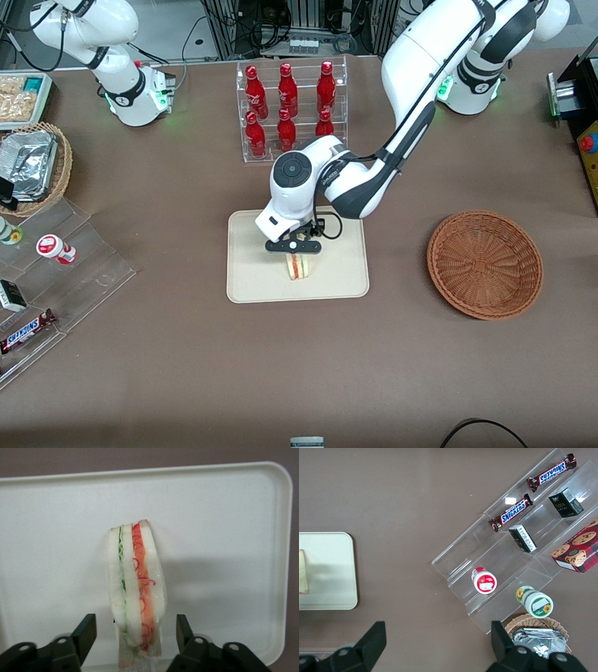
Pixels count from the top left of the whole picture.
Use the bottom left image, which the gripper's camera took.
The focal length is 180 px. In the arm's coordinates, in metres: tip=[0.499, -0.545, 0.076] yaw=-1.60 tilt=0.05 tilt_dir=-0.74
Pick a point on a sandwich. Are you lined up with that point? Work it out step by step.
Sandwich: pixel (136, 597)
Going straight down, the gripper lands at: (137, 620)
Gap right in the image ≈ -0.001 m
Gap up in the image ≈ 0.023 m
Image right, in the arm's axes = (cos(yaw), sin(yaw)) = (cos(-1.60), sin(-1.60)) = (-0.029, -1.000)
Image up, in the arm's axes = (-sin(yaw), cos(yaw)) = (1.000, -0.029)
Move = gap right · image right + gap up · image up = -0.001 · (-0.029, -1.000) + 0.023 · (1.000, -0.029) = (0.023, 0.000) m
Goal = tip + move = (0.499, -0.545) + (0.023, 0.000) = (0.522, -0.545) m
Length of the move = √(0.023² + 0.000²) = 0.023 m
Lined up (within 0.02 m)? 0.023 ≥ 0.02, so no
